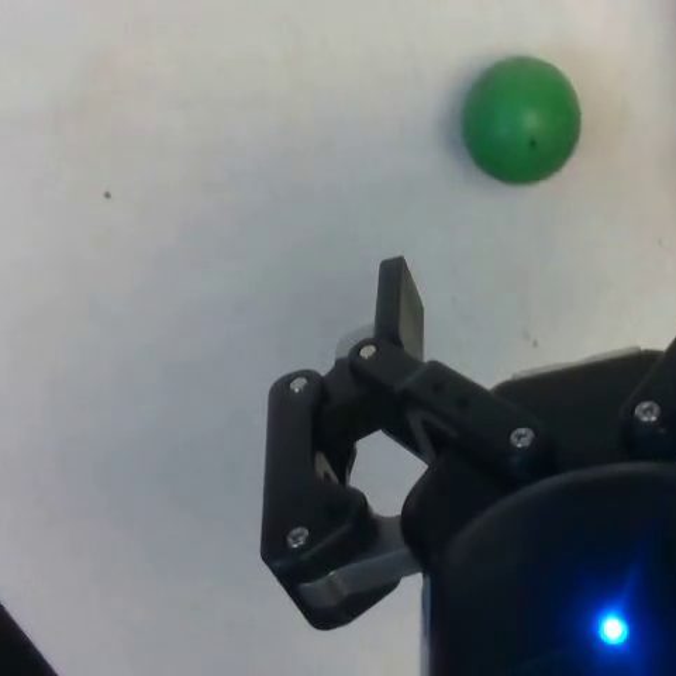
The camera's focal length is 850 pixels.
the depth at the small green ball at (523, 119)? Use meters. 0.294 m
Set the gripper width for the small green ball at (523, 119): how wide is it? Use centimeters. 4.3 cm
